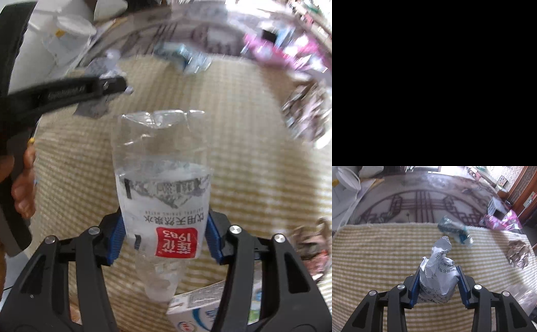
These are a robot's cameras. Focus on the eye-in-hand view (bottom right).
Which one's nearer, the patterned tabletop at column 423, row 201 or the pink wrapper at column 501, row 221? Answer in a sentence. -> Out of the patterned tabletop at column 423, row 201 and the pink wrapper at column 501, row 221, closest to the camera is the pink wrapper.
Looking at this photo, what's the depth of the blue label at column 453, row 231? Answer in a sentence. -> The depth of the blue label at column 453, row 231 is 7.7in.
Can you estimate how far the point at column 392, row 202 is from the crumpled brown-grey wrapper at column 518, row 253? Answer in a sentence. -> Taking depth into account, the crumpled brown-grey wrapper at column 518, row 253 and the point at column 392, row 202 are 15.5in apart.
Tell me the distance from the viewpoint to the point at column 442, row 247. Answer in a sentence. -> Looking through the camera, the point at column 442, row 247 is about 4.2in away.
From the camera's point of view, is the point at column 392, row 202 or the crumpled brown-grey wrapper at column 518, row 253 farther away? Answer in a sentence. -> Seen from the camera, of the crumpled brown-grey wrapper at column 518, row 253 and the point at column 392, row 202 the further one is the point at column 392, row 202.
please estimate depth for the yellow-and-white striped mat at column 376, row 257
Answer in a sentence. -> The yellow-and-white striped mat at column 376, row 257 is at a depth of 6.9in.
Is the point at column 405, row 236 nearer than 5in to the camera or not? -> No
